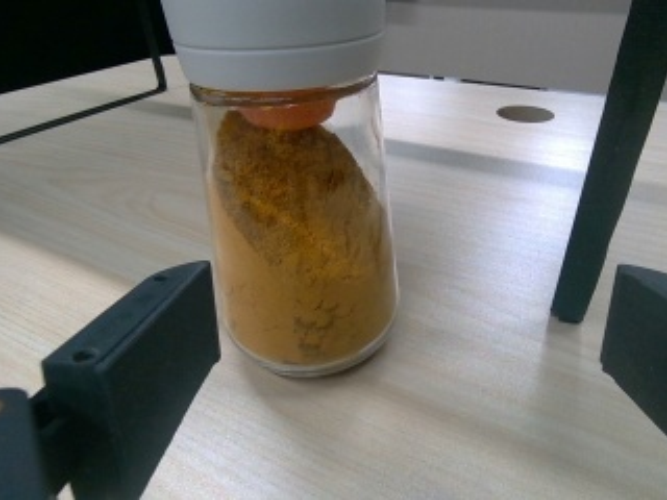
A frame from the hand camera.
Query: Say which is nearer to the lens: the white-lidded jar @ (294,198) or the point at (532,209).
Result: Pretty sure it's the white-lidded jar @ (294,198).
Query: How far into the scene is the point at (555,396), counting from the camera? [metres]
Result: Depth: 0.142 m.
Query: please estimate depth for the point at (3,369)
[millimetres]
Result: About 172 mm.
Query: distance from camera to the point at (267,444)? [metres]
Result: The camera is 0.137 m from the point at (267,444).
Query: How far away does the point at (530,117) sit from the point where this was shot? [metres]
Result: That's 0.357 m.
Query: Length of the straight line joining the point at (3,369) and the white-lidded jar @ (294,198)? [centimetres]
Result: It comes to 13.1 cm.
